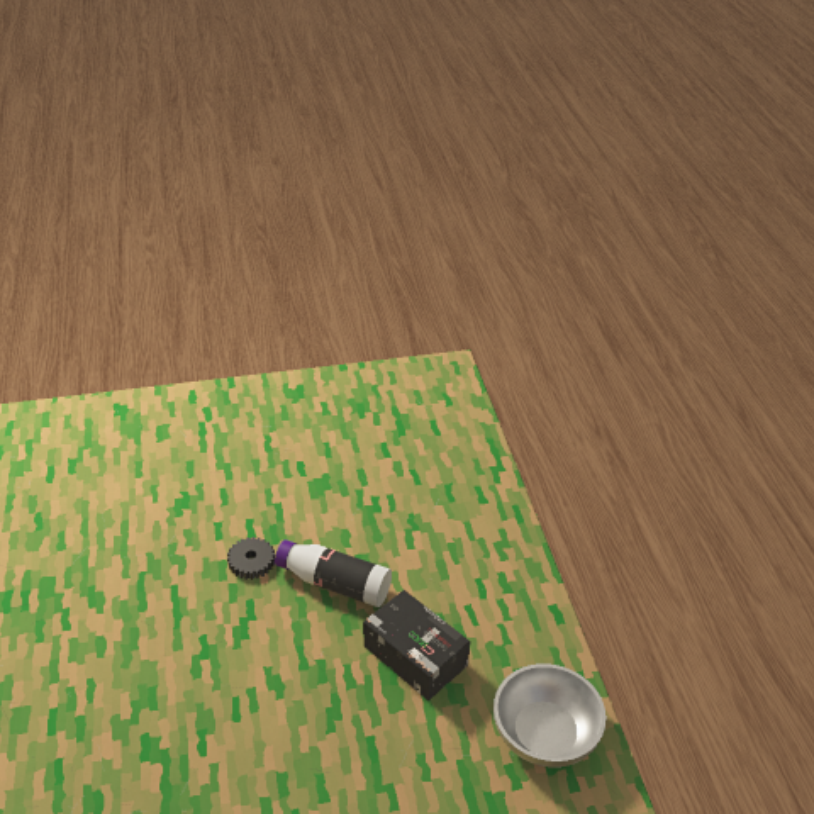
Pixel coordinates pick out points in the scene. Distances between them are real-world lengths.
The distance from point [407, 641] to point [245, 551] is 22.9 centimeters.
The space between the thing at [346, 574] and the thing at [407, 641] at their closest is 1.9 centimeters.
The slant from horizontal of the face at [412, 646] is 1 deg.
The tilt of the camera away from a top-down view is 49 deg.
